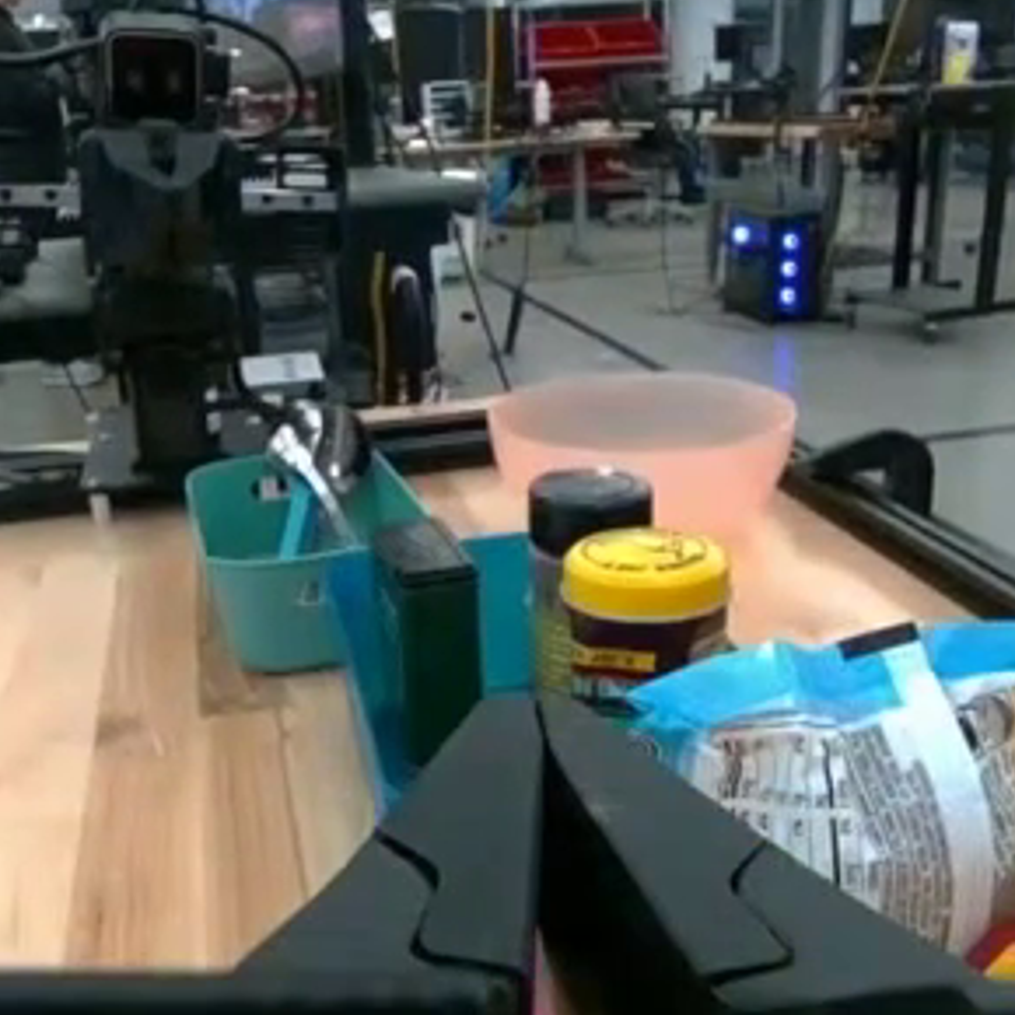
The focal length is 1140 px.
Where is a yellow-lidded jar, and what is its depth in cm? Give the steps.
Position in the image: (645, 575)
Edge pixels: (568, 619), (726, 619)
Span in pixels = 726 − 568 = 158 px
Actual span ≈ 4.5 cm
Distance = focal length × actual span ÷ span in pixels = 1140 × 4.5 ÷ 158 = 32.5 cm
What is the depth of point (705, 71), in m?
5.041
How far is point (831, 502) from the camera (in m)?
0.652
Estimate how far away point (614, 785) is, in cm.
8.4
